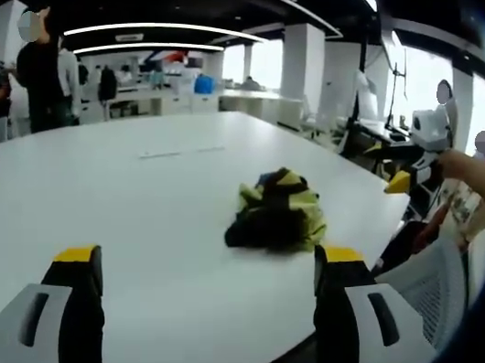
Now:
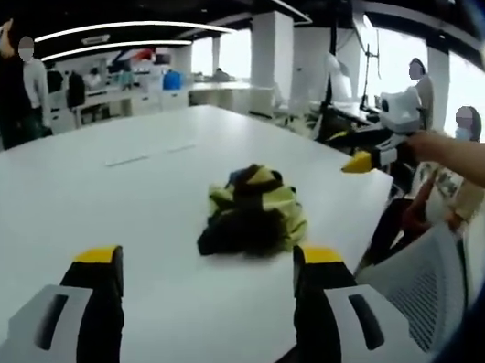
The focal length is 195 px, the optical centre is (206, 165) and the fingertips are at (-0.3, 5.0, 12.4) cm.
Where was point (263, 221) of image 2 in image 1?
[287, 221]
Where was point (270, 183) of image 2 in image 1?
[297, 185]
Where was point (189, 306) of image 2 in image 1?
[211, 295]
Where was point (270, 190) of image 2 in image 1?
[296, 192]
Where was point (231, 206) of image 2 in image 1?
[258, 204]
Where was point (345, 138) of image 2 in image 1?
[380, 151]
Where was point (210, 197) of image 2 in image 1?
[240, 194]
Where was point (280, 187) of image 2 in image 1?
[305, 191]
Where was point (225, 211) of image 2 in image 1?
[253, 209]
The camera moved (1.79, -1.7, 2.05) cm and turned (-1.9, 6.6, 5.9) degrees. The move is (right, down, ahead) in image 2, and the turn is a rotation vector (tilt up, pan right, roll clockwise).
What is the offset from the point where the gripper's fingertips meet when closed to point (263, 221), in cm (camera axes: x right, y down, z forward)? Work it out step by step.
Match in image 1: (287, 221)
Lens distortion: small
With the camera's turn undone = (287, 221) rotated by (1.9, -6.6, -5.9) degrees = (266, 205)
Shift in y = 205 - 221 = -16 px
Pixels from centre = 205 - 165 = 40 px
Depth = (focal length × move down - pixels from centre × move ahead) / shift = (195 × (-1.7) - 40 × 2.05) / (-16) = (-331.5 - 82) / (-16) = -413.5 / (-16) = 25.8 cm
Right of the camera ≈ 8.0 cm
Down from the camera ≈ 8.0 cm
Offset = (right, down, depth) - fingertips = (8.0, 8.0, 25.8) - (-0.3, 5.0, 12.4) = (8.3, 3.0, 13.4) cm
Between the fingers? no
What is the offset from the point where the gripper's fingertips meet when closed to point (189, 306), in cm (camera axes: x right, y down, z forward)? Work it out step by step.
Match in image 1: (211, 295)
Lens distortion: too large to triangulate
Depth ≈ 18.9 cm
Right of the camera ≈ -2.0 cm
Down from the camera ≈ 17.0 cm
Offset = (right, down, depth) - fingertips = (-2.0, 17.0, 18.9) - (-0.3, 5.0, 12.4) = (-1.7, 12.0, 6.5) cm
Between the fingers? no
